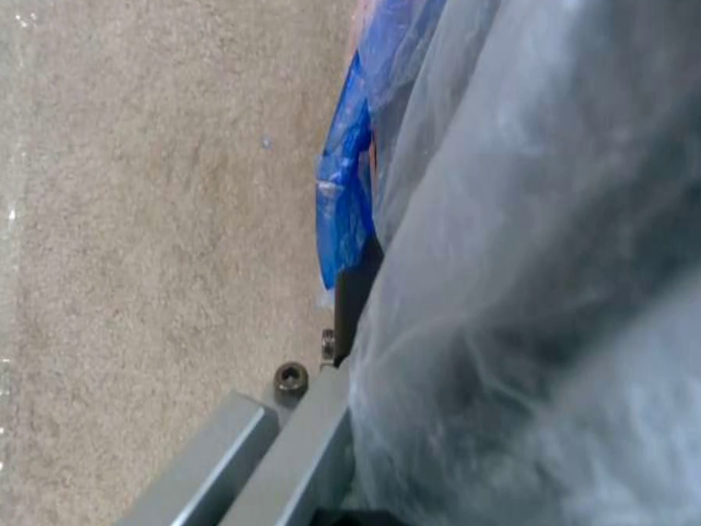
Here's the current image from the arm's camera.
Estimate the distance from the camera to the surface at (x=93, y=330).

The z-distance from the camera to the surface at (x=93, y=330) is 27.7 cm.

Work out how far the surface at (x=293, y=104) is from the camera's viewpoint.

The z-distance from the camera to the surface at (x=293, y=104) is 31.3 cm.

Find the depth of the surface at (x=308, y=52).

The surface at (x=308, y=52) lies at roughly 31.7 cm from the camera.

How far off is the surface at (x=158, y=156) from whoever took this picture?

In camera coordinates, the surface at (x=158, y=156) has a depth of 29.1 cm.

